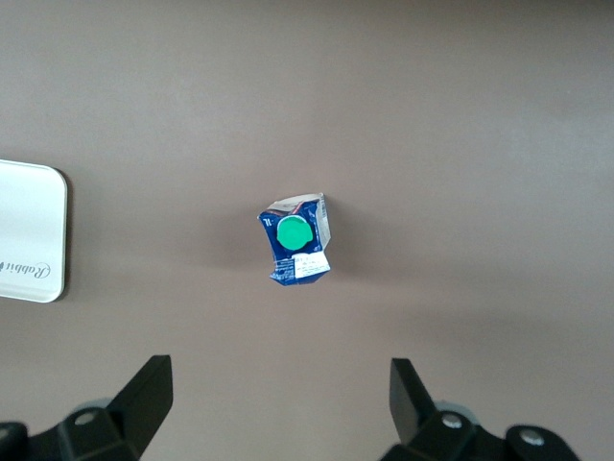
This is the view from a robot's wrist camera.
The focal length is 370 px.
Let me check the distance from the spot at (316, 77) to the spot at (443, 414). In centimetres, please.
Answer: 50.2
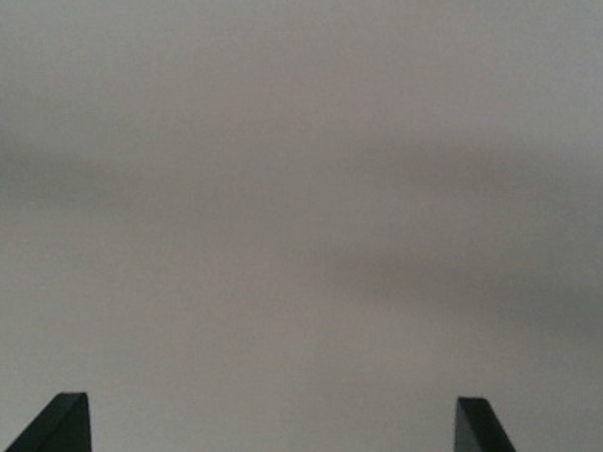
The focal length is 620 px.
Let me check the distance from the spot at (480, 16) to the spot at (339, 5). In centimetres, please.
Answer: 9.6
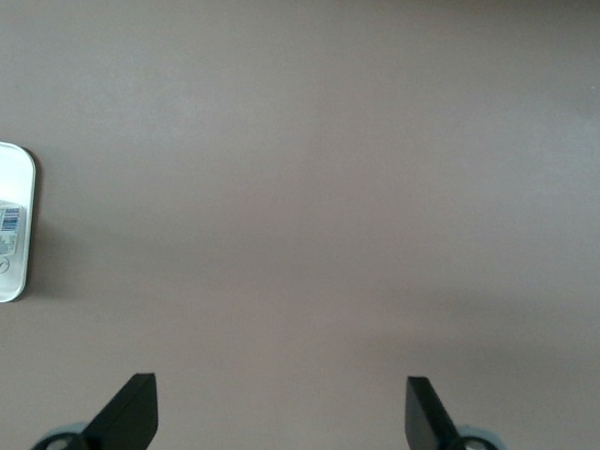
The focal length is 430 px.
Let me check the distance from the spot at (595, 82) to the spot at (498, 47). In centimetres, please.
Answer: 13.6
